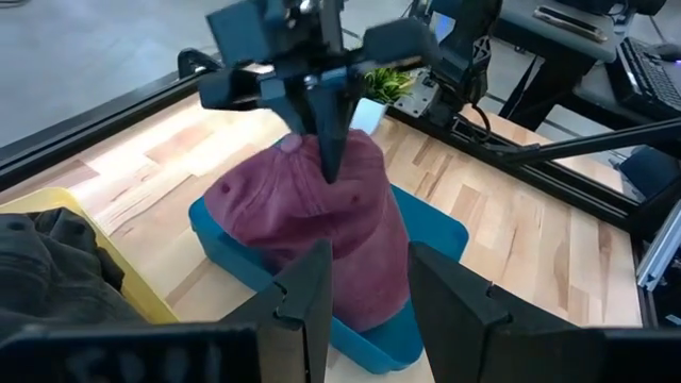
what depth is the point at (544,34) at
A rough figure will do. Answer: Close to 72 cm.
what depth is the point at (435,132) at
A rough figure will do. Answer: Close to 61 cm.
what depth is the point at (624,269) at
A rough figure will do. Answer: Close to 49 cm.
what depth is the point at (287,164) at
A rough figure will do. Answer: Close to 26 cm.
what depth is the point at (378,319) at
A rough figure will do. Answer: Close to 31 cm.
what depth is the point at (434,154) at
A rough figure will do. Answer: Close to 58 cm.
